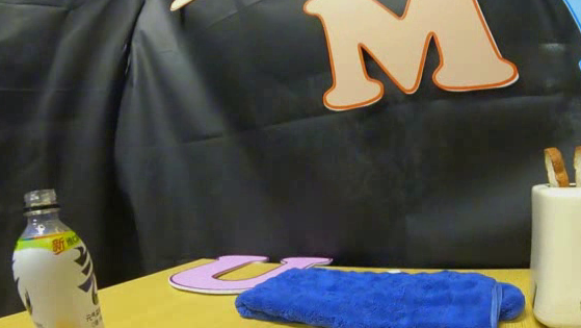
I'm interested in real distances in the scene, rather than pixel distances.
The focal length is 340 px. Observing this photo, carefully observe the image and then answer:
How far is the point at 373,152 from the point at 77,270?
59.8 centimetres

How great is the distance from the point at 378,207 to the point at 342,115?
24.5cm

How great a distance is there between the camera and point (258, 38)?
34.06 inches

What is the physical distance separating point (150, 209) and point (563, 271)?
1146mm

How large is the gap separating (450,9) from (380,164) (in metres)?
0.411

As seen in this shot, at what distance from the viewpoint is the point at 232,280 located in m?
0.663

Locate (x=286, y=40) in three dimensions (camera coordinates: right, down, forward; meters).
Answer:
(-0.017, -0.367, 0.806)

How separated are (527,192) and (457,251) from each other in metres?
0.198

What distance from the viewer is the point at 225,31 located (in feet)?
3.114

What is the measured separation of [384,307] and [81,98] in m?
1.189

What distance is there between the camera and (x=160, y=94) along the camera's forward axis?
111.0 cm

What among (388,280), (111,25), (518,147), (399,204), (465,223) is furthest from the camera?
(111,25)

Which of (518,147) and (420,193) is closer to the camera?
(518,147)

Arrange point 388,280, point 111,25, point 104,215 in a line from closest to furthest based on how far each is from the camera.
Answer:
point 388,280, point 104,215, point 111,25

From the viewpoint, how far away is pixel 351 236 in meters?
0.718

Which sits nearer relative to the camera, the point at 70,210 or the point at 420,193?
the point at 420,193

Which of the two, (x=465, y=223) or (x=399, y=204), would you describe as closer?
(x=465, y=223)

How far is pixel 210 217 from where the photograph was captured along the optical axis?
985 millimetres

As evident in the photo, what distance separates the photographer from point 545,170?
47.8 cm

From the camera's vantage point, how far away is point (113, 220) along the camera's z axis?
1044 millimetres

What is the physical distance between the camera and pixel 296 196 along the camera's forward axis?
31.42 inches

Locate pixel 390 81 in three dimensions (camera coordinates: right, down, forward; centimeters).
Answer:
(20.0, -20.0, 64.8)

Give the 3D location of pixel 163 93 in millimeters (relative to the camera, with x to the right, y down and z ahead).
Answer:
(-450, -302, 1105)
